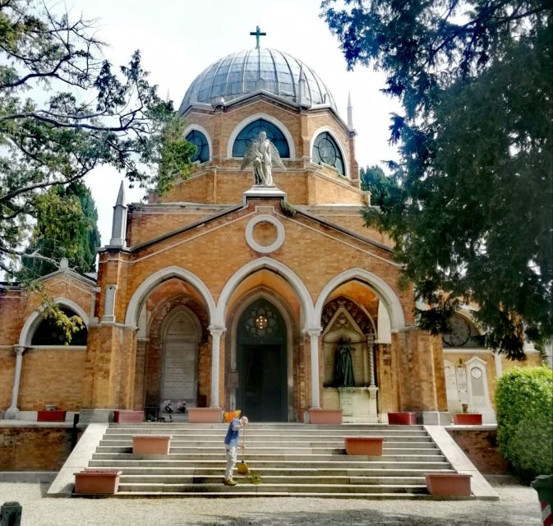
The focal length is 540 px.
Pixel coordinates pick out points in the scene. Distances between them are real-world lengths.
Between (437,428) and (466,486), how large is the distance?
10.7ft

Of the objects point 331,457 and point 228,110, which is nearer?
point 331,457

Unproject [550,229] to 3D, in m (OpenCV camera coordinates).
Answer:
(3.38, -0.41, 6.61)

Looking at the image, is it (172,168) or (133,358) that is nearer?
(172,168)

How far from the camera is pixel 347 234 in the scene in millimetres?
15867

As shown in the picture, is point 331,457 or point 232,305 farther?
point 232,305

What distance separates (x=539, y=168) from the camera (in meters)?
6.75

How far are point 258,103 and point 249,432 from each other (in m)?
14.8

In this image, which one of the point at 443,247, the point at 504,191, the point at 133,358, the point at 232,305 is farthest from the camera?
the point at 232,305

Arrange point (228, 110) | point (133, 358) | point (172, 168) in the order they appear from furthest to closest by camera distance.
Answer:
point (228, 110), point (133, 358), point (172, 168)

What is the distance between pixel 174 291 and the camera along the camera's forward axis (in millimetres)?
18453

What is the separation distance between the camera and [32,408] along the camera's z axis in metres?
19.0

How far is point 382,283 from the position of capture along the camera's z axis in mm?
15609

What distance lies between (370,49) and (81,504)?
29.8 feet

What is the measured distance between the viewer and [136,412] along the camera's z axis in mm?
13758

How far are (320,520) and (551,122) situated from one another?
250 inches

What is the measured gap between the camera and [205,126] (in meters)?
23.0

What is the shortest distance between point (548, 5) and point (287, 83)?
1951 cm

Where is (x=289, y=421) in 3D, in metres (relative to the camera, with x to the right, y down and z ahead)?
(0.42, 5.11, 17.34)

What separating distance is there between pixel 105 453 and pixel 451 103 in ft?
32.6

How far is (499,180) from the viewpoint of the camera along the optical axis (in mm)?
7098

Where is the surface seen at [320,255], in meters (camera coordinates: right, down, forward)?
(1.28, -0.23, 15.78)

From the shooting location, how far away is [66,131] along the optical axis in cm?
997
